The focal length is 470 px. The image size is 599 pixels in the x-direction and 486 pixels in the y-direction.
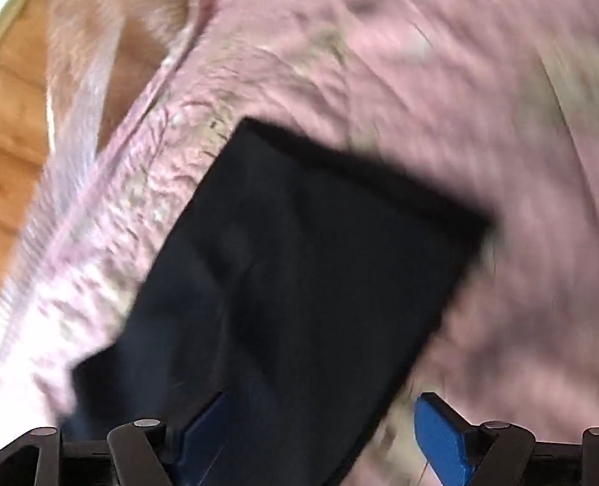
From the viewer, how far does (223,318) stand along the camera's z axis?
10.73 inches

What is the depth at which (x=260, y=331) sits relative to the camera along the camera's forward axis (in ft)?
0.810

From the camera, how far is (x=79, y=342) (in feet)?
1.394

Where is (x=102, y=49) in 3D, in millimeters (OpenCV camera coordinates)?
(-230, -232, 503)

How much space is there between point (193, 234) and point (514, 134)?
0.224 m

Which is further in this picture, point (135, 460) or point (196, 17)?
point (196, 17)

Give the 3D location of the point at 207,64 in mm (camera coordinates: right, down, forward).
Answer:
(-94, -184, 464)

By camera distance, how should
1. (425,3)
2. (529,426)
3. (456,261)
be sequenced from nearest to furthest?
(529,426) < (456,261) < (425,3)

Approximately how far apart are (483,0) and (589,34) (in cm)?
7.0

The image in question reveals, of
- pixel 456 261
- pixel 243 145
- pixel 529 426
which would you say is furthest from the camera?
pixel 243 145

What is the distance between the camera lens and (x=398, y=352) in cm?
18.5

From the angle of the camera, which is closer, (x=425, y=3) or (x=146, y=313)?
(x=425, y=3)

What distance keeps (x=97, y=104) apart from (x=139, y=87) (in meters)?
0.055

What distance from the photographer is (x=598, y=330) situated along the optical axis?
13.4 centimetres

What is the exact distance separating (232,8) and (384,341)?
433 mm

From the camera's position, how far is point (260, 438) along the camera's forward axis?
0.218 m

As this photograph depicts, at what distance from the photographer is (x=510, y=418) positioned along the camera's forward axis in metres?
0.143

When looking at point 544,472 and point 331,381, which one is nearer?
point 544,472

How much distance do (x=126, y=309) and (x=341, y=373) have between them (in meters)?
0.234

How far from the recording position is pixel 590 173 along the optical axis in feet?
0.513

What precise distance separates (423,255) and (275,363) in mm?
90

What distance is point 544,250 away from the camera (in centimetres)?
15.9

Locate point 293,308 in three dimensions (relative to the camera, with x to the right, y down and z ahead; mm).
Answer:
(-3, 32, 236)
